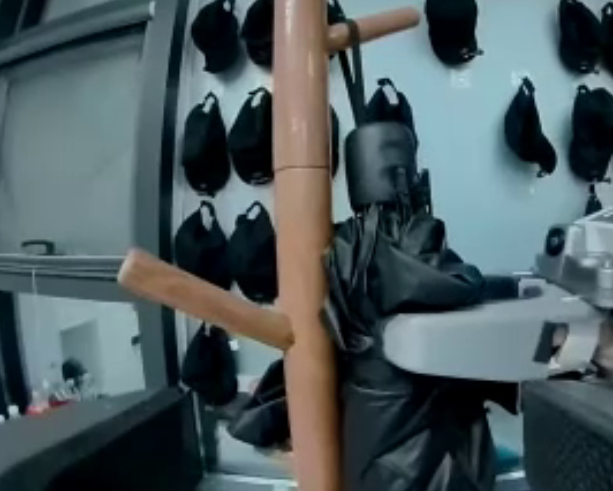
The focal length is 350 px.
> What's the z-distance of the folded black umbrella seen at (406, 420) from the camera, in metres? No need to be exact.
I'd estimate 0.15 m.
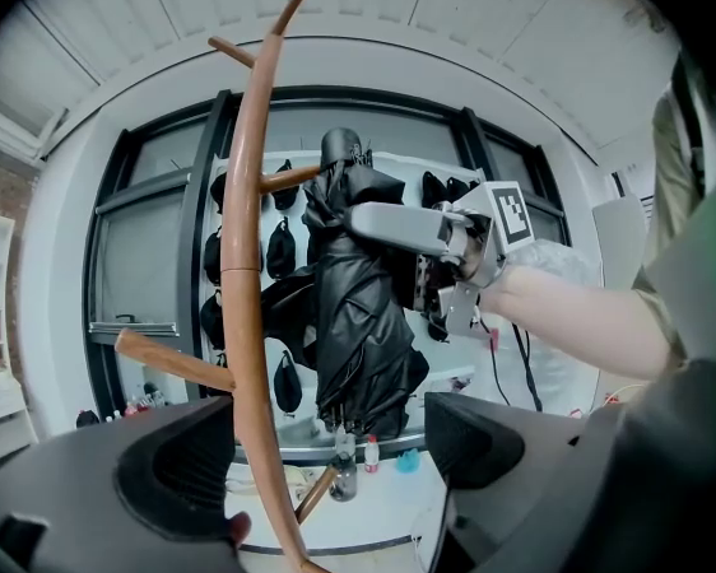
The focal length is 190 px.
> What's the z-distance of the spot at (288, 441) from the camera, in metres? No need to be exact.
I'd estimate 0.74 m.
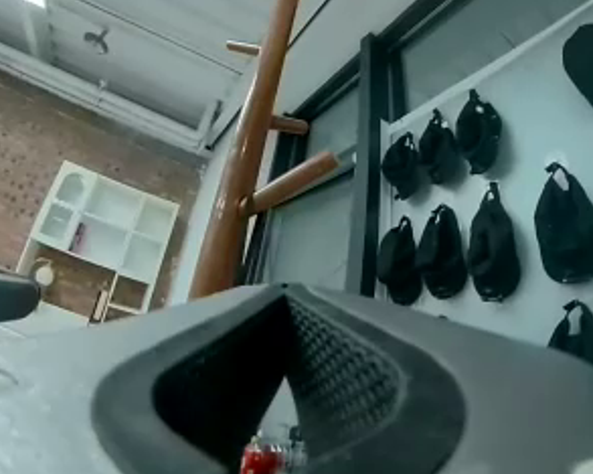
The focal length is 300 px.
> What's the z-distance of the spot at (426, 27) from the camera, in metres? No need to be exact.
I'd estimate 1.16 m.
